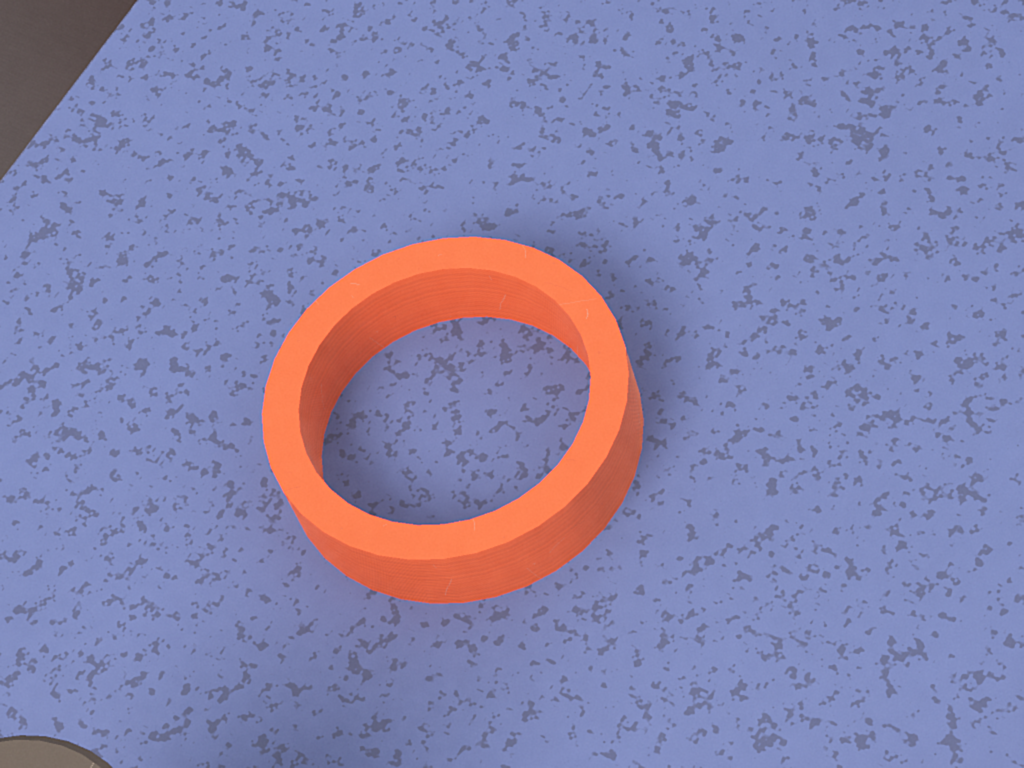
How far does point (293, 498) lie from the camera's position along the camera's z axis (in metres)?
0.766

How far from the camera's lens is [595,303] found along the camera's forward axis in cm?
77.8

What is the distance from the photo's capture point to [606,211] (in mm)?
822

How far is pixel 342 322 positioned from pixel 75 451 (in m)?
0.084

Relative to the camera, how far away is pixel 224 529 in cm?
79.4

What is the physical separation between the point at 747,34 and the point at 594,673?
0.197 metres

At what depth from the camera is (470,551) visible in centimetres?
74.8

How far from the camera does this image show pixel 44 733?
77.3 cm

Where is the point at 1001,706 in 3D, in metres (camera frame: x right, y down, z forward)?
(0.117, 0.077, 0.726)

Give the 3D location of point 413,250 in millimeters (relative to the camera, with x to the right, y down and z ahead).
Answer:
(-26, -35, 798)

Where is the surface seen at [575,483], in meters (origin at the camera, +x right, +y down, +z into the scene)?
(0.016, 0.025, 0.752)

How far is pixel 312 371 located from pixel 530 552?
0.260 ft

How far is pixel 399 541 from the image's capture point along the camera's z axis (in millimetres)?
753

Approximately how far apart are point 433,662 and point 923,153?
0.191 meters

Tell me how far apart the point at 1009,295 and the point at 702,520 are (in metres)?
0.100

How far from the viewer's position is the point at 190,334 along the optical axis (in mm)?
828

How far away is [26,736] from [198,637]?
0.415 feet

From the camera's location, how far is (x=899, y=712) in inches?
28.74
